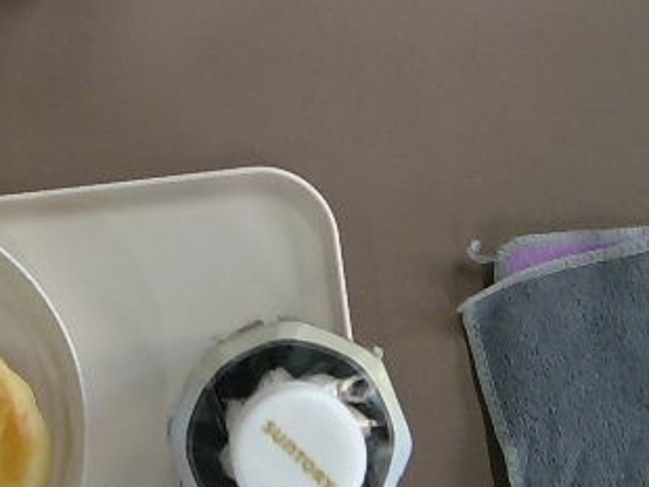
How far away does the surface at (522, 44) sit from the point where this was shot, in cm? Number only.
45.1

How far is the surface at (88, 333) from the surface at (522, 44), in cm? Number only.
23.6

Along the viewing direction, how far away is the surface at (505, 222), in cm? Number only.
44.3

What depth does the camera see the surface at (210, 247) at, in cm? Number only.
42.8

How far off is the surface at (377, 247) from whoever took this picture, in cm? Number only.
43.7

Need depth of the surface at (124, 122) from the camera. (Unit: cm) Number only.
43.0

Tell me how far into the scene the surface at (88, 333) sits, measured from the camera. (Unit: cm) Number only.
41.9

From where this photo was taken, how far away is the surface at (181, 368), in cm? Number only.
42.0

